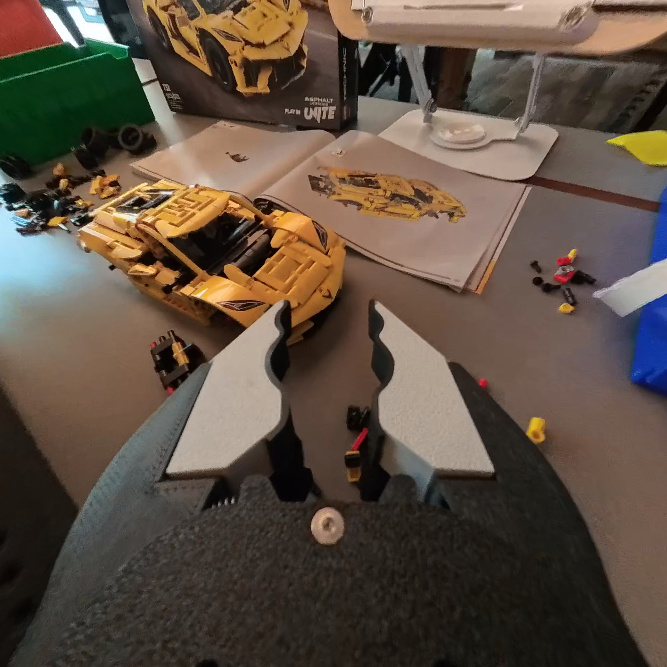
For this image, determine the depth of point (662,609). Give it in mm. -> 128
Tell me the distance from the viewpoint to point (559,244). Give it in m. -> 0.270
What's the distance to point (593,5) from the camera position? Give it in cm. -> 21.5
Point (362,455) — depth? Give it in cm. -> 17.4
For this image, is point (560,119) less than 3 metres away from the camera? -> Yes
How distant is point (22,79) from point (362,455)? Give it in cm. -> 69.5
